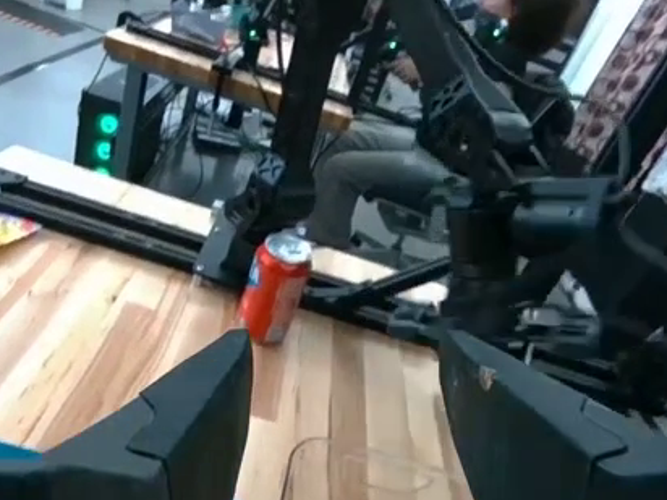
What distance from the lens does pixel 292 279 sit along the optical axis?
574 millimetres

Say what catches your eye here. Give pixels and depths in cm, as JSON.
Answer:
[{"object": "red can", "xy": [274, 287], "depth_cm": 57.6}]

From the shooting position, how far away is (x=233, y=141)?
2.731 metres

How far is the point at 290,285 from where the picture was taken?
0.577m

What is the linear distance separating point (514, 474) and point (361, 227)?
2.194 metres

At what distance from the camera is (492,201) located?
435mm

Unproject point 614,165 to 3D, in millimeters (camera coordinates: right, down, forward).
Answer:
(308, -92, 595)

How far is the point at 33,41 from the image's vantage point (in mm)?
3729

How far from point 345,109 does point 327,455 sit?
4.377 feet

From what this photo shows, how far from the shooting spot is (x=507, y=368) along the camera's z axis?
8.7cm

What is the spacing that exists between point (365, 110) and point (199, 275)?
3.948 feet

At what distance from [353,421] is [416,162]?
156.3cm

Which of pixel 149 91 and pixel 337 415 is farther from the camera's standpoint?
pixel 149 91

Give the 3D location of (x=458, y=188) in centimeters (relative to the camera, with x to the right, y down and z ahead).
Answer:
(10.7, -5.3, 46.0)

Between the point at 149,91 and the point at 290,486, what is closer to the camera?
the point at 290,486

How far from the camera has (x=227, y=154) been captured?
271.2 centimetres

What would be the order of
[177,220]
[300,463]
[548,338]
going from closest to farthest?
[548,338], [300,463], [177,220]

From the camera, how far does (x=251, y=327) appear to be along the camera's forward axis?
2.002 feet
